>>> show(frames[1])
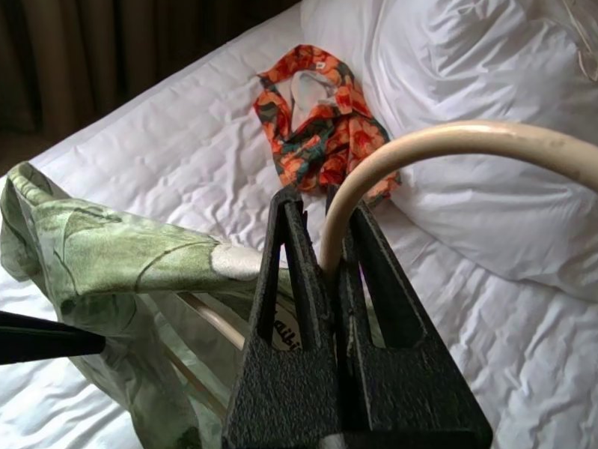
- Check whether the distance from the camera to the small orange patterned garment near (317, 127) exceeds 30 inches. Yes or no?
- yes
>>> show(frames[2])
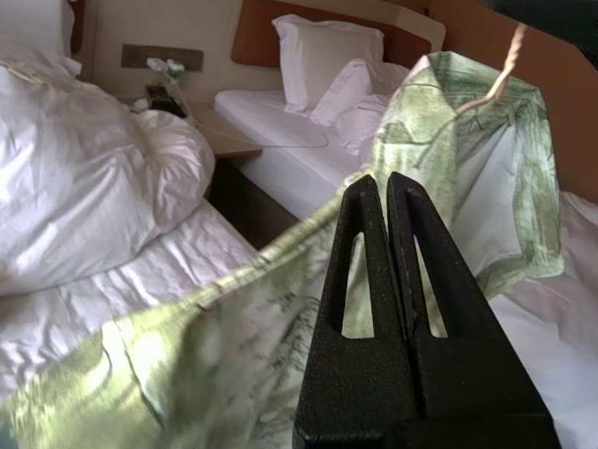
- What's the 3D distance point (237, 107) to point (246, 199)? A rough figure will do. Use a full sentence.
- Between point (237, 107) and point (246, 199), the distance is 16 inches.
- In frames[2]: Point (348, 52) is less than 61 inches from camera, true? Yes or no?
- no
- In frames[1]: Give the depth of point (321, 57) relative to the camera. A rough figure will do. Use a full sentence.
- Looking through the camera, point (321, 57) is about 43 inches away.
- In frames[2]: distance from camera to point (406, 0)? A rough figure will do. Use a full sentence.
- The camera is separated from point (406, 0) by 104 inches.
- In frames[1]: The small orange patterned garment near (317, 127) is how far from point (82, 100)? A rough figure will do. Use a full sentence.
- A string stretched from point (82, 100) to the small orange patterned garment near (317, 127) would measure 45 inches.
